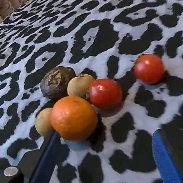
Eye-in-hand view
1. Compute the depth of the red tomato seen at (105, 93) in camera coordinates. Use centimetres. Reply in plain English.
Seen from the camera, the red tomato seen at (105, 93) lies at a depth of 16.3 centimetres.
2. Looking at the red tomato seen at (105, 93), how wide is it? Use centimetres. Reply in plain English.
The red tomato seen at (105, 93) is roughly 2.9 centimetres across.
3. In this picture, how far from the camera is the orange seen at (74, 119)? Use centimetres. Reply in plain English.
In this image, the depth of the orange seen at (74, 119) is roughly 14.6 centimetres.
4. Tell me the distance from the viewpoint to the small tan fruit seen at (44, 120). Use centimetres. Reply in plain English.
Seen from the camera, the small tan fruit seen at (44, 120) lies at a depth of 16.7 centimetres.
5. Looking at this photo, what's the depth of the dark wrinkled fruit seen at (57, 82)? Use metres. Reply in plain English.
Seen from the camera, the dark wrinkled fruit seen at (57, 82) lies at a depth of 0.195 metres.
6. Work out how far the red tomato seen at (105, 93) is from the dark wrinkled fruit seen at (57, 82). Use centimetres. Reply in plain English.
The vector from the red tomato seen at (105, 93) to the dark wrinkled fruit seen at (57, 82) has a length of 5.9 centimetres.
